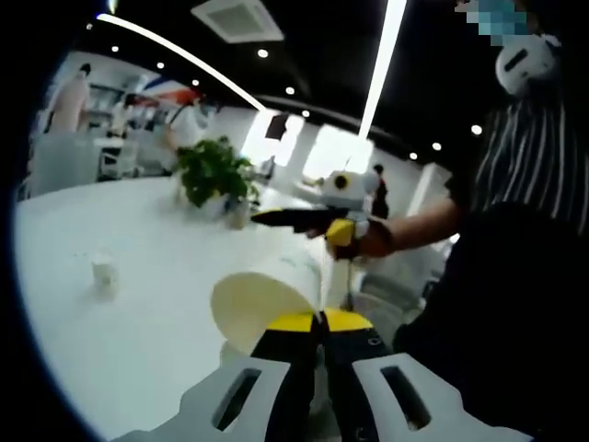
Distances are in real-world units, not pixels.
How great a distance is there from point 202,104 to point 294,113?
14.405 feet

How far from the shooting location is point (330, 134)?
5005 mm

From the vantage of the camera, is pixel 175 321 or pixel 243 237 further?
pixel 243 237

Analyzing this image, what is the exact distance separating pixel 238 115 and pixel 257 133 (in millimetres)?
931

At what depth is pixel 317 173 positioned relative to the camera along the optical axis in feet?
16.999

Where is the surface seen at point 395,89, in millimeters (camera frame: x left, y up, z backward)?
(-1338, 2293, -2499)

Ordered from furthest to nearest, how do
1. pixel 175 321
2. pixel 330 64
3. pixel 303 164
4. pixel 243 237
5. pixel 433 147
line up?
pixel 303 164 > pixel 433 147 > pixel 330 64 > pixel 243 237 > pixel 175 321

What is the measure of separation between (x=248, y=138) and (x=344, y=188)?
215.46 inches

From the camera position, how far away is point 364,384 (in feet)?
0.154

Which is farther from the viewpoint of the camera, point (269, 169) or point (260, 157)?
point (260, 157)

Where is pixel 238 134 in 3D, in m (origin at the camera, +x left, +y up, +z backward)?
(2.176, 2.611, -4.844)

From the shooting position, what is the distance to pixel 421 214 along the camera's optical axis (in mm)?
357

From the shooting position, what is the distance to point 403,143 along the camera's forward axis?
448.0cm

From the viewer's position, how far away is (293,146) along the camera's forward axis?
201.27 inches

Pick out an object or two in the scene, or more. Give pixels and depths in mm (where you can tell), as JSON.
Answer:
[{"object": "potted green plant", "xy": [213, 175], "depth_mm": 625}, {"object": "striped sleeve", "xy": [534, 156]}, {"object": "white paper cup", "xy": [262, 299], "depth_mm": 97}]

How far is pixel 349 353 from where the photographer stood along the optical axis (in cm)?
6.7

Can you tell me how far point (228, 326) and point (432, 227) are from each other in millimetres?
381

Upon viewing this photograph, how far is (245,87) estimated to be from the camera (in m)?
3.964
